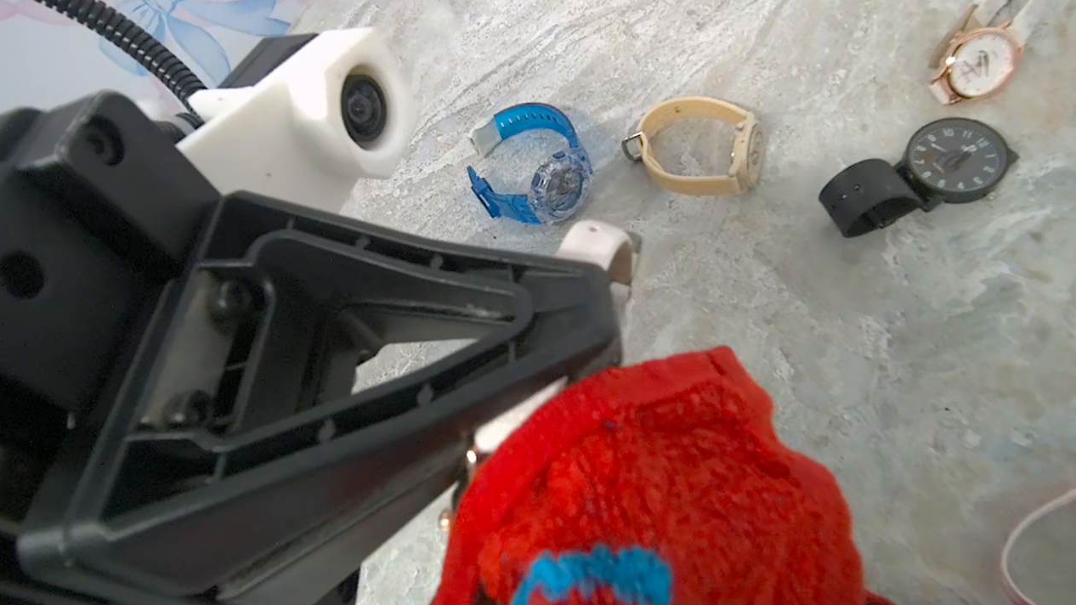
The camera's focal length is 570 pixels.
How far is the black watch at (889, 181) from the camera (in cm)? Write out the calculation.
Actual size ≈ 8.8 cm
Opposite edges: (822, 204), (1007, 143)
Size in the image = √((1007 − 822)² + (204 − 143)²) = 195 px
Depth = focal length × actual size / size in the image = 570 × 8.8 / 195 = 25.7 cm
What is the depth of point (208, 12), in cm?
56.3
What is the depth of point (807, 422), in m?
0.253
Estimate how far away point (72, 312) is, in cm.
9.5
